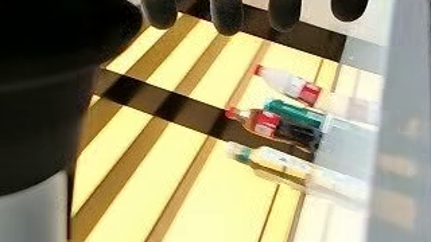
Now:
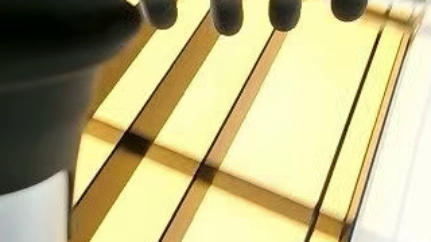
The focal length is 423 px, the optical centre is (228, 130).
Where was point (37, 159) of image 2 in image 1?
on the gripper
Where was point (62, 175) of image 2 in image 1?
on the gripper
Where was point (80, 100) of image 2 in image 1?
on the gripper
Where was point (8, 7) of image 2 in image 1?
on the gripper
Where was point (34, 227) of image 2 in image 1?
on the gripper
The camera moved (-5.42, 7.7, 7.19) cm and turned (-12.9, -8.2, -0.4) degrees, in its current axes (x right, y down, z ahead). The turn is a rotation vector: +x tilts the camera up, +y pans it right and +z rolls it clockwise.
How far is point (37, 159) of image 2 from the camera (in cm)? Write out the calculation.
In image 1: it moves with the camera, so can't triangulate
Depth by eye ≈ 6.4 cm
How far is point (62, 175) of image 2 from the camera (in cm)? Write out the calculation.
In image 1: it moves with the camera, so can't triangulate
Depth by eye ≈ 7.1 cm
